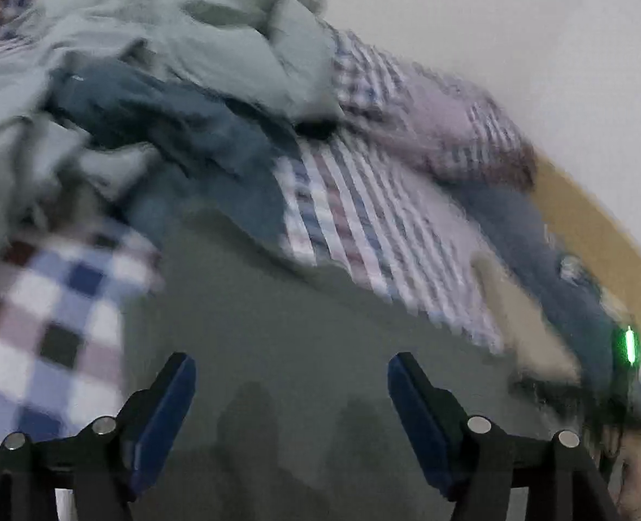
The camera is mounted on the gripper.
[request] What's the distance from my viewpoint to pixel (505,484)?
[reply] 52 mm
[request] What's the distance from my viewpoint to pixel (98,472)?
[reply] 49 mm
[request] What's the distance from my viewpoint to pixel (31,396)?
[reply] 101 mm
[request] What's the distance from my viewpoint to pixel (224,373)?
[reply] 174 mm
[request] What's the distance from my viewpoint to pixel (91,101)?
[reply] 208 mm
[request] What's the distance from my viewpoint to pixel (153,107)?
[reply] 227 mm
